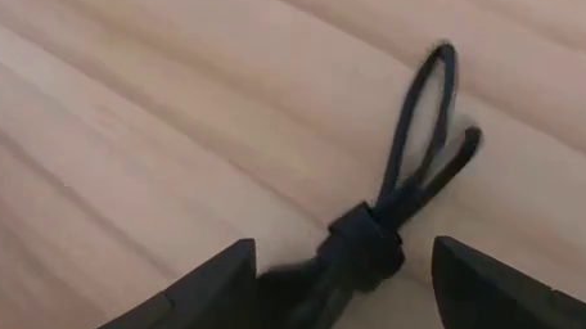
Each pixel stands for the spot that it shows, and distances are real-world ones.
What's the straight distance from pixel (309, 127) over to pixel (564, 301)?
3.4 inches.

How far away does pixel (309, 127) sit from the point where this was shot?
5.3 inches.

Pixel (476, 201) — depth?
4.6 inches.

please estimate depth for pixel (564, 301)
2.7 inches.

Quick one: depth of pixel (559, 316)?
2.5 inches.

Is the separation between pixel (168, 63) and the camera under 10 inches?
Yes.

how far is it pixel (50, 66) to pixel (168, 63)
2.0 inches.

